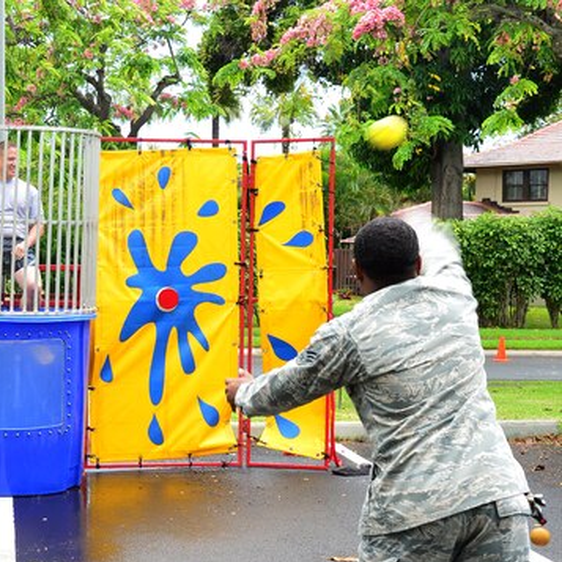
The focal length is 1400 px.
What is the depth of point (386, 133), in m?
7.54
